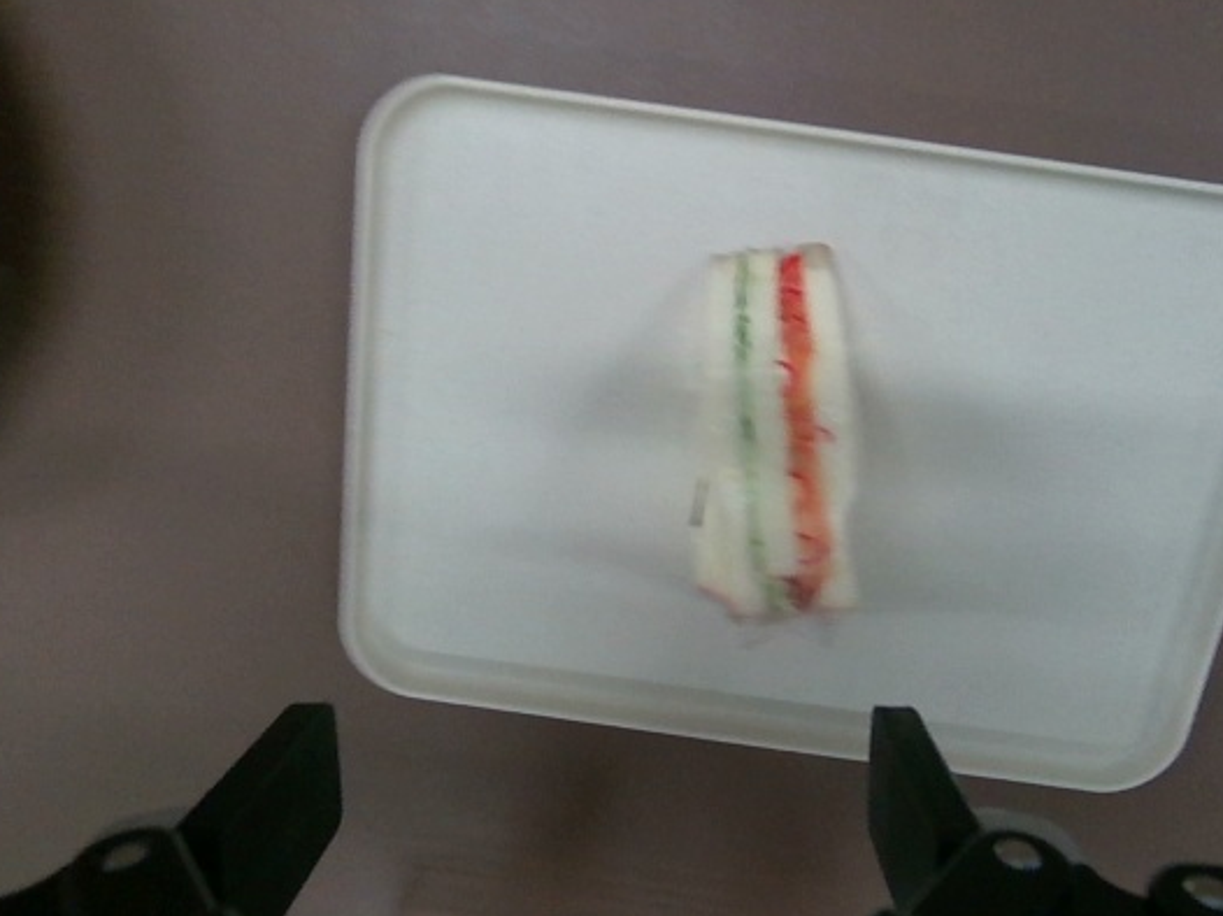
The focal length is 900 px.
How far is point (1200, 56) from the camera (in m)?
0.335
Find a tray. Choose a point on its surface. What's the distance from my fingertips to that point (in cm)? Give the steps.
Where the fingertips would meet: pixel (611, 717), depth ≈ 16.3 cm
Tray: pixel (1082, 340), depth ≈ 36.4 cm
Ahead = object depth - fingertip depth = 36.4 - 16.3 = 20.1 cm
Right of the fingertips ≈ 17.6 cm
Down from the fingertips ≈ -8.8 cm
Straight-line distance = √(ahead² + right² + down²) = √(20.1² + 17.6² + (-8.8)²) = 28.1 cm
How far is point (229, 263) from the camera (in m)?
0.371
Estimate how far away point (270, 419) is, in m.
0.389
